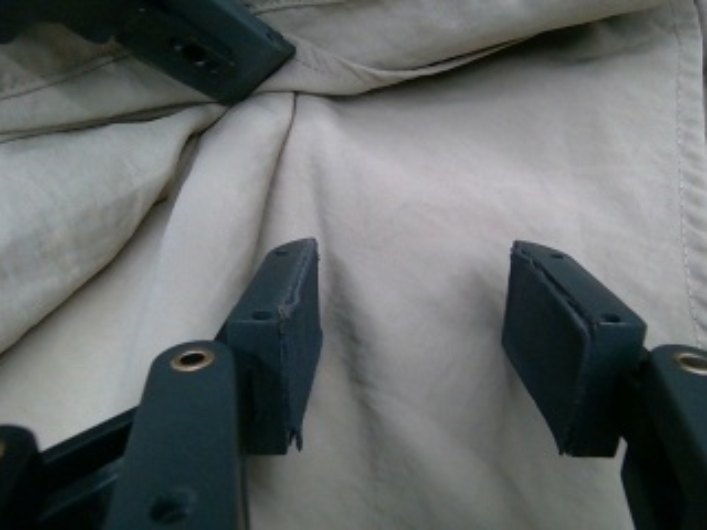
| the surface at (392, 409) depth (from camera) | 0.110 meters |
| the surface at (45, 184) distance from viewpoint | 0.129 meters |
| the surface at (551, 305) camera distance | 0.078 meters |
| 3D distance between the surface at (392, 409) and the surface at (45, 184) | 0.107 meters |
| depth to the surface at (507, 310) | 0.097 meters |
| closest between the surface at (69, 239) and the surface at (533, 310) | the surface at (533, 310) |
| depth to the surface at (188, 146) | 0.147 meters |
